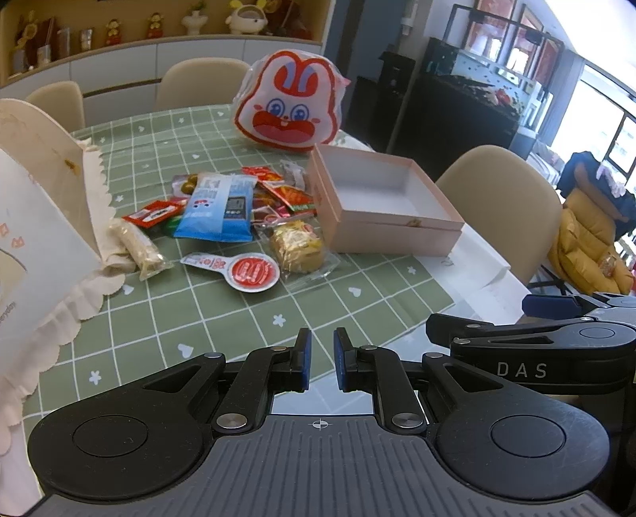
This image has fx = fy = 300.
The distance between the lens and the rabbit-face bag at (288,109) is 51.0 centimeters.
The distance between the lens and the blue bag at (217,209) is 35.0 centimeters.
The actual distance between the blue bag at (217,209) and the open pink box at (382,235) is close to 21.3 centimeters.
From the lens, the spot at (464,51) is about 173.7 centimeters away.
